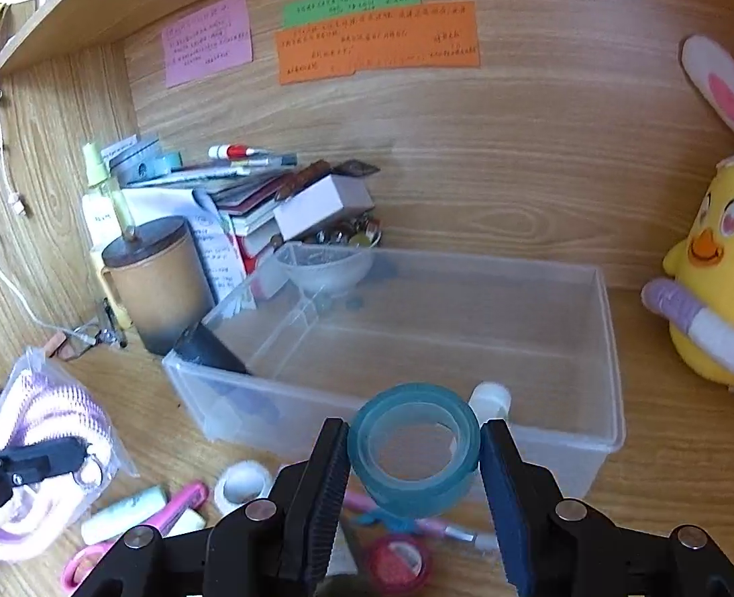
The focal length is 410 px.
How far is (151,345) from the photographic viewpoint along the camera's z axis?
0.371m

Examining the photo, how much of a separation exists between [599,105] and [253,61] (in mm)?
354

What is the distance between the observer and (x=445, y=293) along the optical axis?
32.1 cm

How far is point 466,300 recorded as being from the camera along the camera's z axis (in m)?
0.317

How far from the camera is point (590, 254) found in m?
0.361

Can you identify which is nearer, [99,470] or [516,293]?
[99,470]

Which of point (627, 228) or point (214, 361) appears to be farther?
point (627, 228)

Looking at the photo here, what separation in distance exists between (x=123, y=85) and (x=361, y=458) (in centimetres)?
60.3

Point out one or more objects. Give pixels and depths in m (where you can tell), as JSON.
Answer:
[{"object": "teal tape roll", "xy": [415, 451]}, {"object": "lidded brown mug", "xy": [158, 280], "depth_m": 0.334}, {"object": "desk", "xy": [688, 488], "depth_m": 0.175}, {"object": "clear plastic bin", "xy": [553, 443]}]

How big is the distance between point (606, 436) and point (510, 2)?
33.8 centimetres

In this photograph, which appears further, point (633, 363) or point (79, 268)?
point (79, 268)

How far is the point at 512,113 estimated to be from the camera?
1.075 feet

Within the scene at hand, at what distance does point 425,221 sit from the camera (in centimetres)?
41.9

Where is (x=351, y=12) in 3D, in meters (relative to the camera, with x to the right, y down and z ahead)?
(-0.022, -0.274, 0.328)

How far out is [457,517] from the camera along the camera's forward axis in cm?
20.2

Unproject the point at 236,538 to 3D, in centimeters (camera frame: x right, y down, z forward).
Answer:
(-2.6, 4.4, 6.5)

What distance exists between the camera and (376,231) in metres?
0.395

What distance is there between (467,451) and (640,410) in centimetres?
21.3
